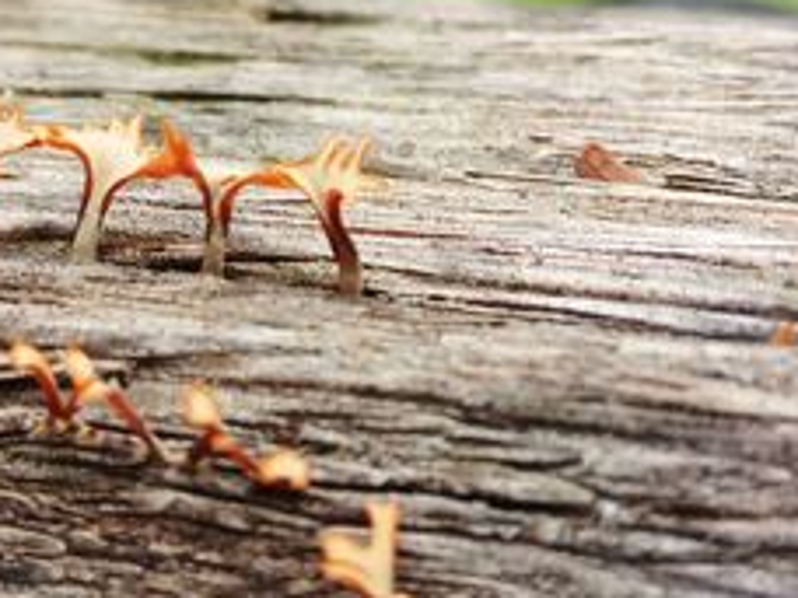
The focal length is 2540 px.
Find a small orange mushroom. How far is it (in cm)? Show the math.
Position in the image: (82, 393)
Endpoints: (12, 351), (166, 452)
Apparent size = sqrt((166 - 12)^2 + (452 - 351)^2) = 184 px
Physical size ≈ 1.2 cm
Depth = focal length * physical size / apparent size = 2540 * 1.2 / 184 = 16.6 cm
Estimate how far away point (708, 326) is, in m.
0.170
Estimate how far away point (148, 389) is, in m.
0.170
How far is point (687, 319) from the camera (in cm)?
17.1
